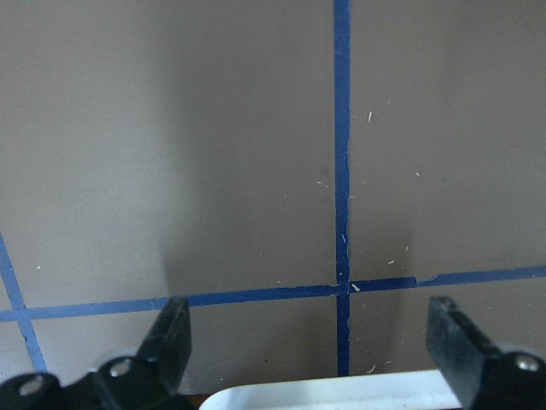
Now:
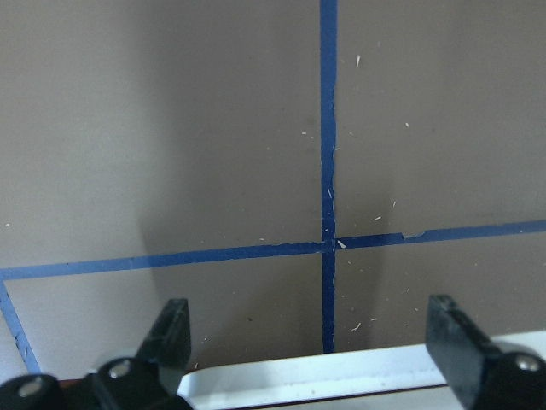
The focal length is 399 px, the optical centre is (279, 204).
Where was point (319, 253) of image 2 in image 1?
[334, 296]
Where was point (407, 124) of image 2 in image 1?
[417, 173]
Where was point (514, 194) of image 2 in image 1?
[525, 239]
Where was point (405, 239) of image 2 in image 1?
[418, 283]
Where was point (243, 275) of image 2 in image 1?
[260, 317]
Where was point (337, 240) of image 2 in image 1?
[351, 283]
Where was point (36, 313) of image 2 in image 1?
[60, 352]
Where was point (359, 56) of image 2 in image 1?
[371, 112]
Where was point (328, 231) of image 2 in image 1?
[343, 275]
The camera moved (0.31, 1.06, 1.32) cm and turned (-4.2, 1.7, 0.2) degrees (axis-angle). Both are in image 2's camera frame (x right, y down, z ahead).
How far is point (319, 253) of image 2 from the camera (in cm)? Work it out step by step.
In image 1: (334, 296)
Lens distortion: small
Corrected for the turn = (334, 296) rotated by (4.2, -1.7, -0.2) degrees = (322, 265)
Disparity in y = 265 - 253 = 12 px
Pixels from centre = 265 - 204 = 61 px
Depth = (focal length * move down - pixels from centre * move ahead) / disparity = (399 * 1.06 - 61 * 1.32) / 12 = (422.94 - 80.52) / 12 = 342.42 / 12 = 28.5 cm
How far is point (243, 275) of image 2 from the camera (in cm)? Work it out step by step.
In image 1: (260, 317)
Lens distortion: small
Corrected for the turn = (260, 317) rotated by (4.2, -1.7, -0.2) degrees = (249, 286)
Disparity in y = 286 - 275 = 11 px
Pixels from centre = 286 - 204 = 82 px
Depth = (focal length * move down - pixels from centre * move ahead) / disparity = (399 * 1.06 - 82 * 1.32) / 11 = (422.94 - 108.24) / 11 = 314.7 / 11 = 28.6 cm
